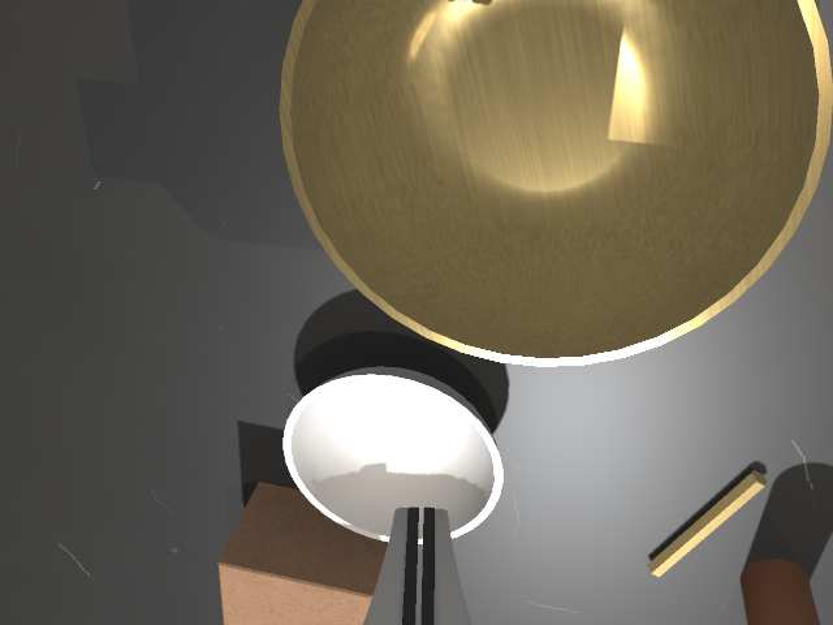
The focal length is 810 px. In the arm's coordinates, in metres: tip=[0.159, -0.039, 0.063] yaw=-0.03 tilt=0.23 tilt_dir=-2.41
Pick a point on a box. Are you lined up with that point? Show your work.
Box: pixel (296, 564)
Going straight down, the gripper lands at: (472, 315)
Offset right in the image ≈ -0.061 m
Offset up in the image ≈ -0.115 m
Image right, in the arm's axes = (cos(yaw), sin(yaw)) = (cos(-0.03), sin(-0.03)) = (1.000, -0.030)
Image up, in the arm's axes = (-sin(yaw), cos(yaw)) = (0.030, 1.000)
Move = offset right × image right + offset up × image up = -0.061 × (1.000, -0.030) + (-0.115) × (0.030, 1.000) = (-0.064, -0.113) m
Goal = tip + move = (0.159, -0.039) + (-0.064, -0.113) = (0.095, -0.152) m
Distance to move = √((-0.064)² + (-0.113)²) = 0.130 m
Lined up (within 0.02 m)? 0.130 ≥ 0.02, so no
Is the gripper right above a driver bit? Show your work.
Driver bit: pixel (708, 522)
Going straight down, the gripper lands at: (472, 315)
Offset right in the image ≈ 0.091 m
Offset up in the image ≈ -0.091 m
Image right, in the arm's axes = (cos(yaw), sin(yaw)) = (cos(-0.03), sin(-0.03)) = (1.000, -0.030)
Image up, in the arm's axes = (-sin(yaw), cos(yaw)) = (0.030, 1.000)
Move = offset right × image right + offset up × image up = 0.091 × (1.000, -0.030) + (-0.091) × (0.030, 1.000) = (0.088, -0.094) m
Goal = tip + move = (0.159, -0.039) + (0.088, -0.094) = (0.247, -0.133) m
Distance to move = √(0.088² + (-0.094)²) = 0.129 m
Lined up (within 0.02 m)? 0.129 ≥ 0.02, so no
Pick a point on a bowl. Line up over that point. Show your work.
Bowl: pixel (555, 162)
Going straight down, the gripper lands at: (472, 315)
Offset right in the image ≈ 0.020 m
Offset up in the image ≈ 0.044 m
Image right, in the arm's axes = (cos(yaw), sin(yaw)) = (cos(-0.03), sin(-0.03)) = (1.000, -0.030)
Image up, in the arm's axes = (-sin(yaw), cos(yaw)) = (0.030, 1.000)
Move = offset right × image right + offset up × image up = 0.020 × (1.000, -0.030) + 0.044 × (0.030, 1.000) = (0.021, 0.043) m
Goal = tip + move = (0.159, -0.039) + (0.021, 0.043) = (0.180, 0.004) m
Distance to move = √(0.021² + 0.043²) = 0.048 m
Lined up to begin with (within 0.02 m)? 0.048 ≥ 0.02, so no
